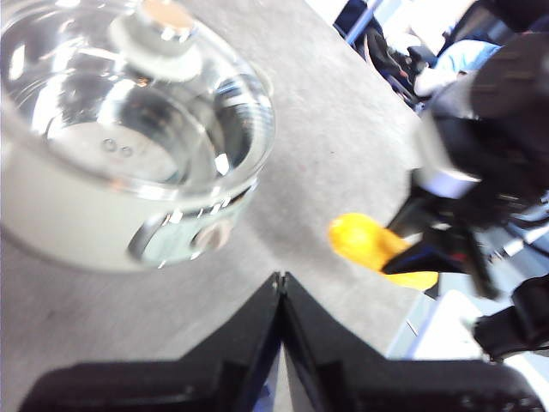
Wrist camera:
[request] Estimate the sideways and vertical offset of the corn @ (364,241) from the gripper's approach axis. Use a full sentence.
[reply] It's 3.1 in right and 3.4 in down in the gripper's frame.
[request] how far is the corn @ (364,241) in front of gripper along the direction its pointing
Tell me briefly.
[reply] Approx. 8.5 in.
